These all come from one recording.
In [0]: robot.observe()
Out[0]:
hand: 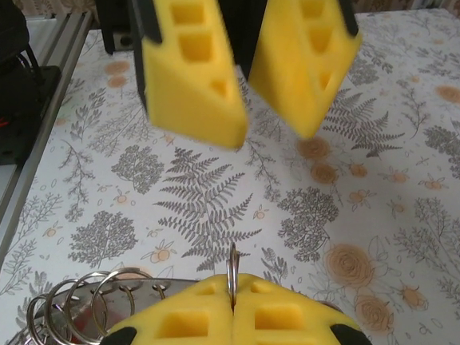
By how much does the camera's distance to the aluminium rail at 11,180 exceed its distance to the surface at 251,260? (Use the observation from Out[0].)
Close to 62 mm.
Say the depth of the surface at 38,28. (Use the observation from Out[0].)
Around 575 mm.
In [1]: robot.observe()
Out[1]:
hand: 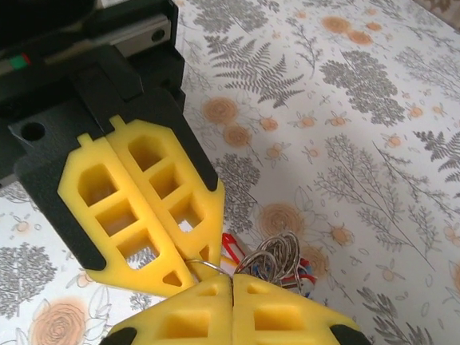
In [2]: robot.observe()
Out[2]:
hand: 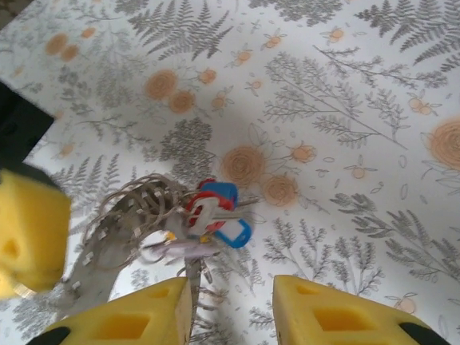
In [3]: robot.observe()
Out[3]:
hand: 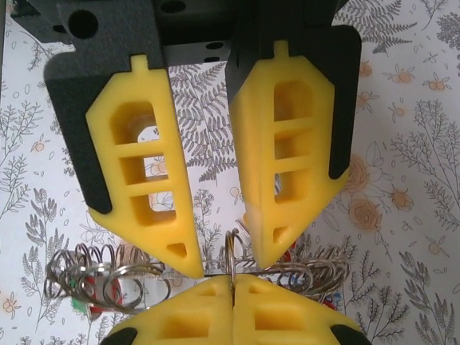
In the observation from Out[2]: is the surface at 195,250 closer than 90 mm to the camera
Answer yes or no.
No
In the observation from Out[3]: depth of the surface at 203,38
Around 106 mm.
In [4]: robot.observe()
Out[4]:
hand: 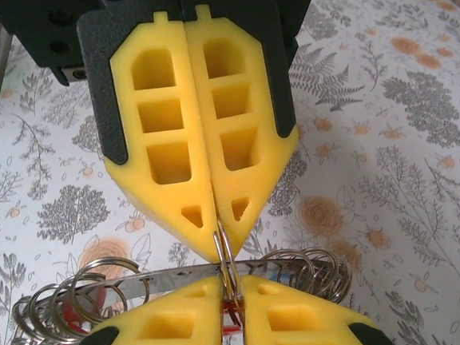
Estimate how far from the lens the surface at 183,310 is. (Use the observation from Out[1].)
Estimated at 70 mm.
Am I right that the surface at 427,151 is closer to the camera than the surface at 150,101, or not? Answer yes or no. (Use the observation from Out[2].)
Yes
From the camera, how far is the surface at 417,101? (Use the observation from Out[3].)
The depth is 314 mm.
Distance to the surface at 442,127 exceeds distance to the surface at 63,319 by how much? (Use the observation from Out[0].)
Something like 156 mm.
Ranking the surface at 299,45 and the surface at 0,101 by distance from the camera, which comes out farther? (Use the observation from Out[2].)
That would be the surface at 299,45.
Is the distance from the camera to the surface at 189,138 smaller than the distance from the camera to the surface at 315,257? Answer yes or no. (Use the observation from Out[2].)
No
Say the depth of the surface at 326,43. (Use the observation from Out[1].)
Maybe 426 mm.
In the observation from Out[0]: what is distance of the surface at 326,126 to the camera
That's 396 mm.
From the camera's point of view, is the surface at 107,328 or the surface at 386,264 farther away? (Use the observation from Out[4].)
The surface at 386,264 sits farther back.
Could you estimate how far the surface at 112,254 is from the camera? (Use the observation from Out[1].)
Estimated at 91 mm.
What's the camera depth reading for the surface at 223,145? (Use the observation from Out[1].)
The camera is 327 mm from the surface at 223,145.
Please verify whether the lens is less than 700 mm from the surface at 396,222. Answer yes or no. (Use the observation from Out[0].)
Yes
